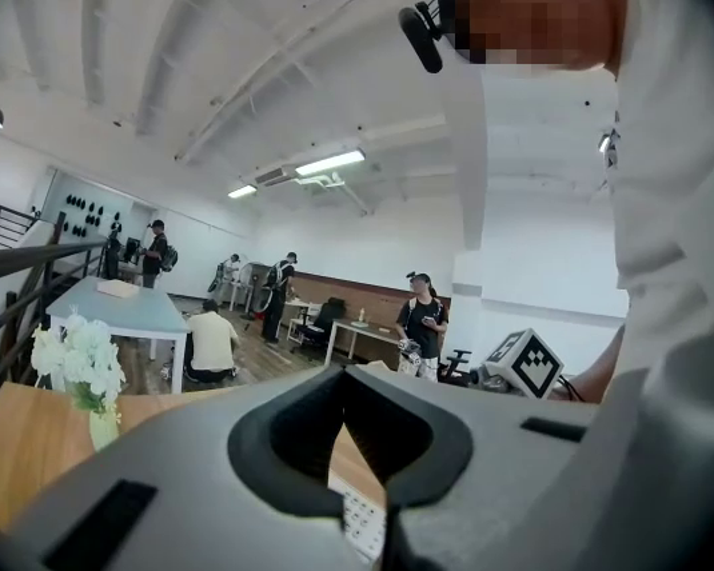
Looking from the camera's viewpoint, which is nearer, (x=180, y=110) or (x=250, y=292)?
(x=180, y=110)

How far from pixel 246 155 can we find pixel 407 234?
3.582 meters

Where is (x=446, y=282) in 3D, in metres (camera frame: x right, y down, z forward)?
(1.411, -0.039, 3.077)

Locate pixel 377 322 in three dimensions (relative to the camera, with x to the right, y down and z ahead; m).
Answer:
(0.355, 0.649, 3.547)

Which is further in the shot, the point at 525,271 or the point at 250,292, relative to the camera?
the point at 250,292

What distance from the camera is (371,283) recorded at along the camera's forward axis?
3668mm

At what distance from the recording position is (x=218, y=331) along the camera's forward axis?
5.498 ft

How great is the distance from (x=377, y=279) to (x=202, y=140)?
4281mm

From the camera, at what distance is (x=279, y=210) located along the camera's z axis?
5102 mm

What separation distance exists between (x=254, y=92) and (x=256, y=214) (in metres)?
4.040

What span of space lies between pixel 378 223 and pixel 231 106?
10.314ft

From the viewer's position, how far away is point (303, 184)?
3.227 m

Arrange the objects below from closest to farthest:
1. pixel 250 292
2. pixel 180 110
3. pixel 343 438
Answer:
1. pixel 343 438
2. pixel 180 110
3. pixel 250 292

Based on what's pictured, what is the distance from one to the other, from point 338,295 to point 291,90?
136.59 inches

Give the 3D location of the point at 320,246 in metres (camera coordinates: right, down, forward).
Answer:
(-0.784, -0.862, 4.288)

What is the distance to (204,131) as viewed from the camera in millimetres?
2361

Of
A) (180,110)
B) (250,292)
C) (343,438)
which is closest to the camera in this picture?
(343,438)

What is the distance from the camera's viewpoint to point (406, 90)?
1635 millimetres

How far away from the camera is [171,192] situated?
347.8cm

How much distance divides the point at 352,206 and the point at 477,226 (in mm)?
2681

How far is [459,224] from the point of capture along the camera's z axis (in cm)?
304.5

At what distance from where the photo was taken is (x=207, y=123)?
2.124 m

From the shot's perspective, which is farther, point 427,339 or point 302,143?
point 302,143
